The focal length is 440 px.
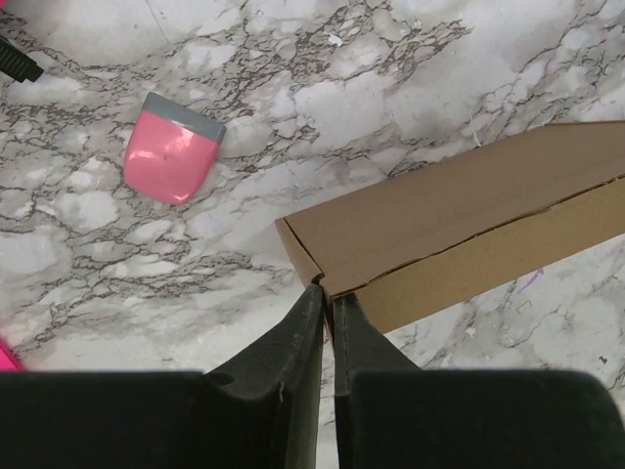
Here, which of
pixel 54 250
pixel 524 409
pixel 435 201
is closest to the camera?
pixel 524 409

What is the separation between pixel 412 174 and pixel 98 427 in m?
0.265

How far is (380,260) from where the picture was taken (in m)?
0.157

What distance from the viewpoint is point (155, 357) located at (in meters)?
0.283

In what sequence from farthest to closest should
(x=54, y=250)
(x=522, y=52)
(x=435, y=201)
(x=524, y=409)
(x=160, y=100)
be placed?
1. (x=522, y=52)
2. (x=54, y=250)
3. (x=160, y=100)
4. (x=435, y=201)
5. (x=524, y=409)

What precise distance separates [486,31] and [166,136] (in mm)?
213

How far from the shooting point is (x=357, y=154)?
28.2 centimetres

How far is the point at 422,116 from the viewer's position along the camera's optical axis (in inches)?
11.24

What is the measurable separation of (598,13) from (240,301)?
1.041ft

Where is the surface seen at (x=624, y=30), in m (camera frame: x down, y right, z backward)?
(-0.148, 0.226, -0.300)

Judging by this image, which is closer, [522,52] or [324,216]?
[324,216]

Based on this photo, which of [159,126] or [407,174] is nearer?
[159,126]

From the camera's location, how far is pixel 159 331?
28.0cm

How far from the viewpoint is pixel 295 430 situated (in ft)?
0.219

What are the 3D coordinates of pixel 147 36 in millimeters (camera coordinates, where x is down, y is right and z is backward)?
(-109, -90, -252)

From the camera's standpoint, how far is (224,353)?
29.0cm

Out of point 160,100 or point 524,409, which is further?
point 160,100

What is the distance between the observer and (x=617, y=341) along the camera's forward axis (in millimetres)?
346

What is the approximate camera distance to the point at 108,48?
25.0cm

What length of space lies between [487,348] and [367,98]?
20.3 cm

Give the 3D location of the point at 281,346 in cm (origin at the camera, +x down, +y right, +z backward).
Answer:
(2.3, -0.6, -9.2)

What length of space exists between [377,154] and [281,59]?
82mm

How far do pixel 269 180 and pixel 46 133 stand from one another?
0.122 meters
